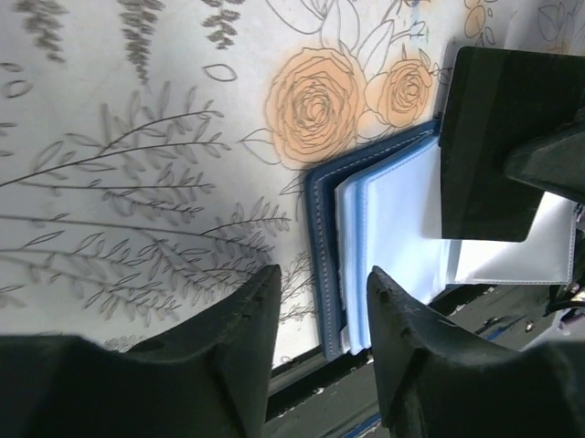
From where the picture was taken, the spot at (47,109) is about 9 cm away.
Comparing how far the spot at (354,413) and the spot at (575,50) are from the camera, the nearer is the spot at (575,50).
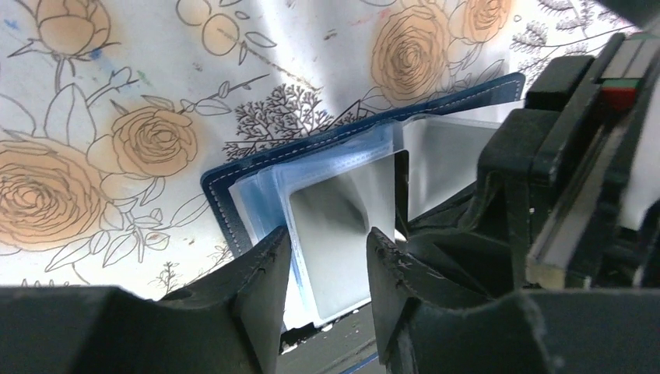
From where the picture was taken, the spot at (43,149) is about 10 cm away.
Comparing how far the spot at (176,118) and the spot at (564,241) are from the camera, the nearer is the spot at (564,241).
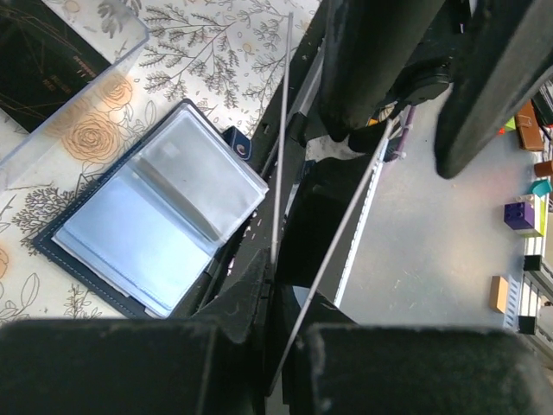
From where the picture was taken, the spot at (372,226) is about 42 cm away.
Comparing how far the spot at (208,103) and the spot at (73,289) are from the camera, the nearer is the spot at (73,289).
